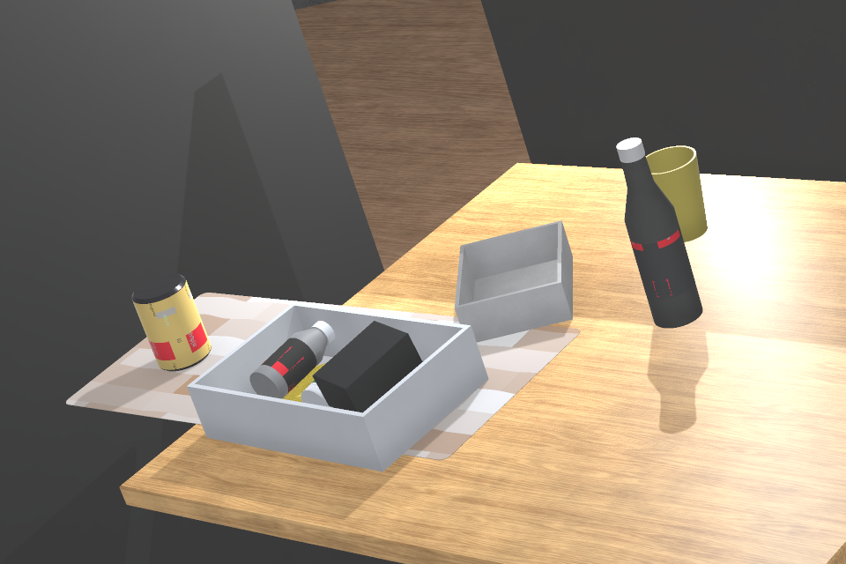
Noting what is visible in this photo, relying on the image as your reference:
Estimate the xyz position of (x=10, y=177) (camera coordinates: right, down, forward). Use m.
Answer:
(-0.547, -0.138, 3.217)

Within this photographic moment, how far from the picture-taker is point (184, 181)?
3446mm

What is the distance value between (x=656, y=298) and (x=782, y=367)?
0.207 metres

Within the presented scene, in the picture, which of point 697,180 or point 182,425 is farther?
point 182,425

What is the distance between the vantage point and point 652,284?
112.03 inches

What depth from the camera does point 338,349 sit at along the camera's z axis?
304.1 centimetres

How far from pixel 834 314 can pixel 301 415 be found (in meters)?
0.624

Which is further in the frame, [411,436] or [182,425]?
[182,425]

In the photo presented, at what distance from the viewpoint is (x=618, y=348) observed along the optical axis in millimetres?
2862

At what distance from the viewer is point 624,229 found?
313.9cm

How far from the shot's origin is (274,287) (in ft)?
11.794

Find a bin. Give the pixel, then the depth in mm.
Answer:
[515, 282], 3089 mm

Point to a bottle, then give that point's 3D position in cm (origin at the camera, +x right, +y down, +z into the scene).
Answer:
(657,242), at (27.2, -4.5, 281.5)

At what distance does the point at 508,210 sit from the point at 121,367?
0.564 metres

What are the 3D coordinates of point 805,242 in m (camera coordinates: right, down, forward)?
(0.465, -0.048, 2.957)

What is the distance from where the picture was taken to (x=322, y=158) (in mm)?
3647

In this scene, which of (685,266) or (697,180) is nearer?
(685,266)

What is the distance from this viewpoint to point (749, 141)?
318.9cm

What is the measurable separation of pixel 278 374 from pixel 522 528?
0.462m
